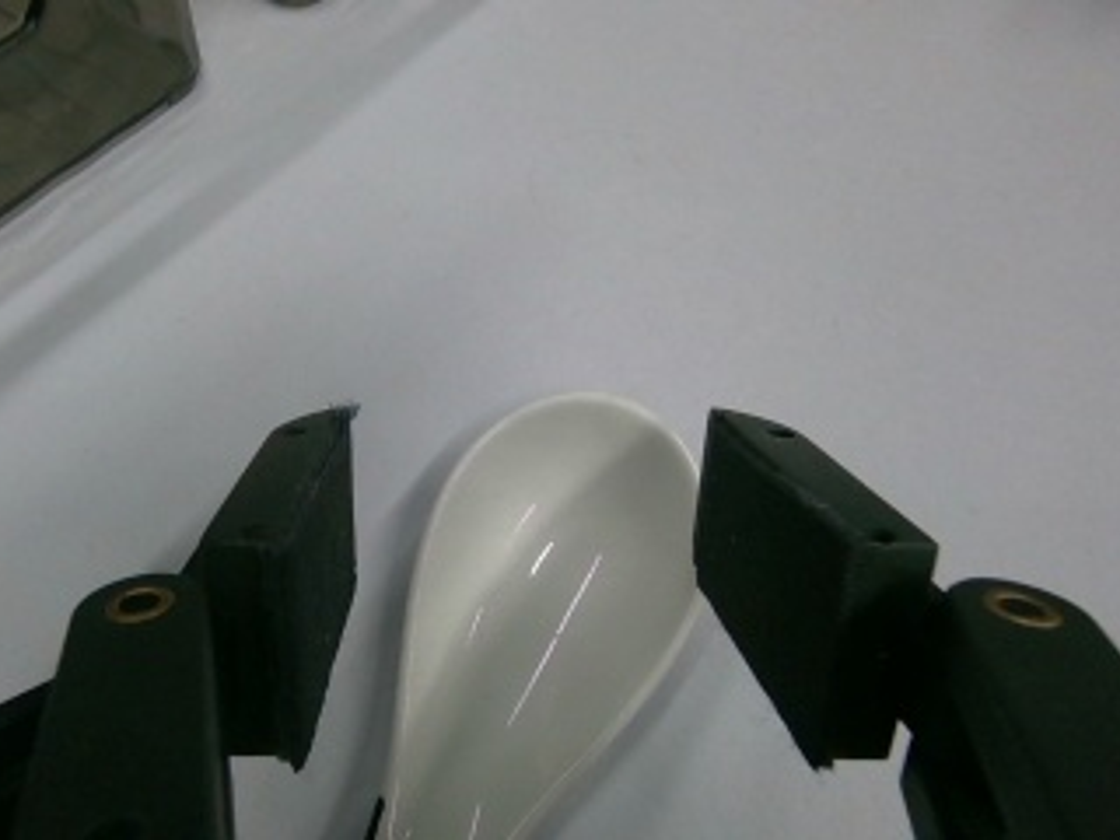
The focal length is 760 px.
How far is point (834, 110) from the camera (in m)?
0.20
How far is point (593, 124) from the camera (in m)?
0.18
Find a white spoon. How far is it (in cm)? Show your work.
Pixel: (544, 593)
Opposite edges: (406, 606), (680, 640)
Size in pixels = sqrt((680 - 406)^2 + (640 - 606)^2) = 276 px
Actual size: about 4.5 cm
Depth = focal length * actual size / size in pixels = 760 * 4.5 / 276 = 12.4 cm
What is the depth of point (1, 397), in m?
0.14
